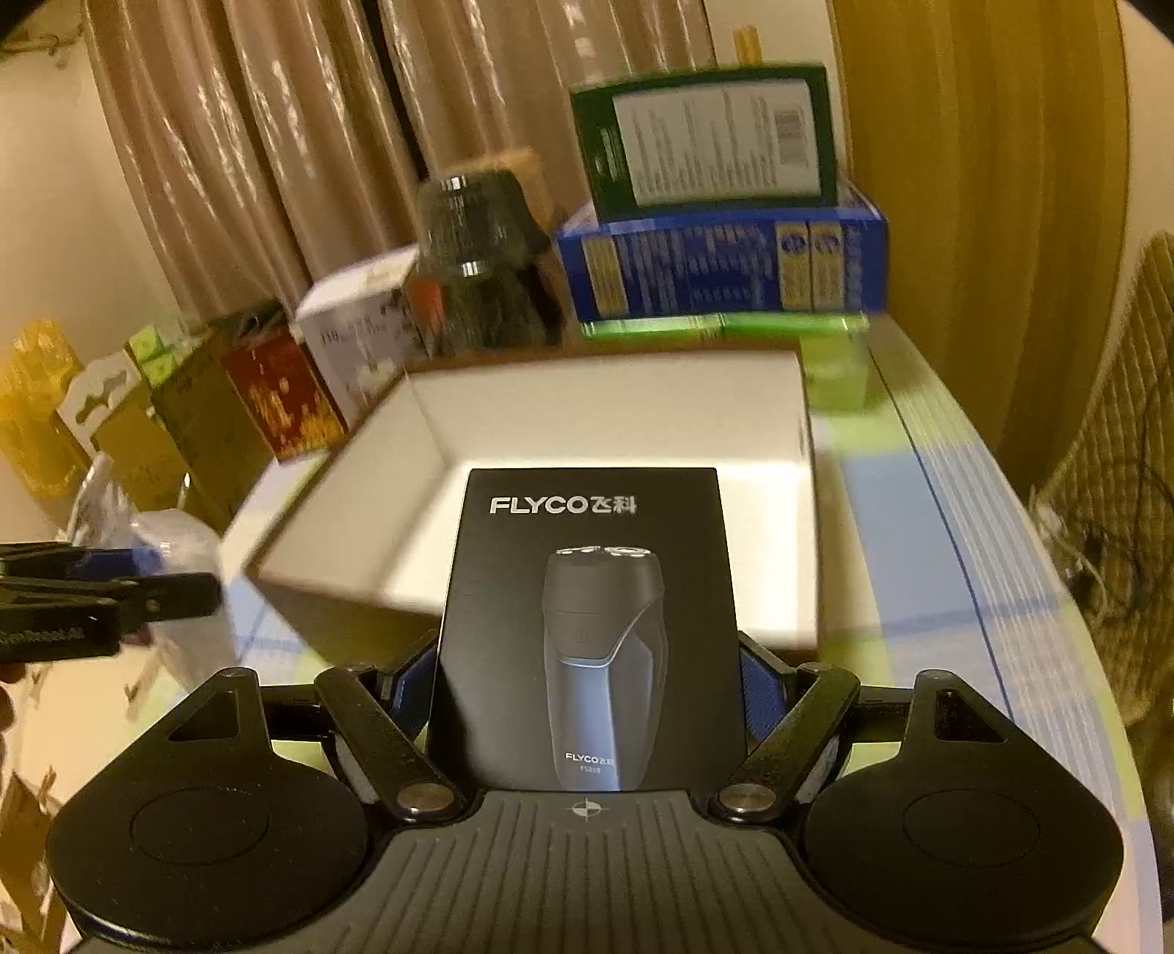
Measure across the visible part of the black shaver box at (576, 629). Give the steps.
Actual span ≈ 6.9 cm
Edge pixels: (442, 631), (736, 628)
Apparent span = sqrt((736 - 442)^2 + (631 - 628)^2) = 294 px
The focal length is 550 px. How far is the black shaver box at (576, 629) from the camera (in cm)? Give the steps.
Distance from the camera = focal length * actual span / apparent span = 550 * 6.9 / 294 = 12.9 cm
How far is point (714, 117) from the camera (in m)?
0.329
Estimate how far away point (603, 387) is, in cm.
42.5
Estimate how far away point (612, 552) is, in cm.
13.4
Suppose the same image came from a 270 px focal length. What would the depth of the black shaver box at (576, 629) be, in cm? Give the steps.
Distance from the camera = focal length * actual span / apparent span = 270 * 6.9 / 294 = 6.3 cm
